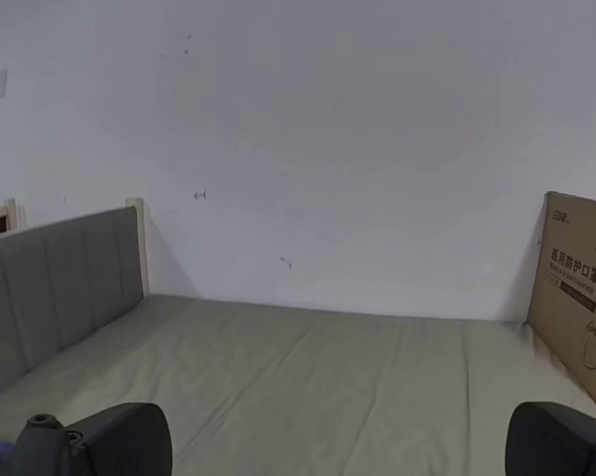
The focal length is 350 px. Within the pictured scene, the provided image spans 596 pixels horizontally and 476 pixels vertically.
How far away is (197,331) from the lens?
1.044m

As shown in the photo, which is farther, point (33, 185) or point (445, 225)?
point (33, 185)

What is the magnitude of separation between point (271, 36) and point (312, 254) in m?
0.789

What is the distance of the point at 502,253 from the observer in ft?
3.594

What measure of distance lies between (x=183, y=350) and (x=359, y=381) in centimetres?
49.2

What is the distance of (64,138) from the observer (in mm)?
1331

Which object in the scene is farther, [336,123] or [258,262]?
[258,262]

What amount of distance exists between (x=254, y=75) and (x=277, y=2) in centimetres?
29.0

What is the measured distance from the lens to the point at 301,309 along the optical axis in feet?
4.058

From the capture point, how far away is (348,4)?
103.1 centimetres

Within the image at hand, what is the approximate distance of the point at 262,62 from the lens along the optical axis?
3.700 feet

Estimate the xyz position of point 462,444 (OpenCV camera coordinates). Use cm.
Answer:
(31.1, 40.4, 54.9)

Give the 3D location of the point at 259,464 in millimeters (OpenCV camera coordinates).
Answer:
(-77, 398, 533)

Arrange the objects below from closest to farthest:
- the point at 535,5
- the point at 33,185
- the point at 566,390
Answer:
the point at 566,390 < the point at 535,5 < the point at 33,185

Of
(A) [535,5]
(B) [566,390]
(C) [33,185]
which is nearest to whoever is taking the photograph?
(B) [566,390]

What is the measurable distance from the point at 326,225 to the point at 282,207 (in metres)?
0.165

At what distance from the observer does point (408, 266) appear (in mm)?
1167

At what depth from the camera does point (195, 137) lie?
122.3 centimetres

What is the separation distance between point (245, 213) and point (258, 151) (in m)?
0.224

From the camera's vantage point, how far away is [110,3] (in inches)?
46.62

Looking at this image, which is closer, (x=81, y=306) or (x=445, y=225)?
(x=81, y=306)

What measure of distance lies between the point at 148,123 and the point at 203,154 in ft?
0.913

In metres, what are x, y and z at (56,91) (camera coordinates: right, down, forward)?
(-1.137, -0.679, 1.301)
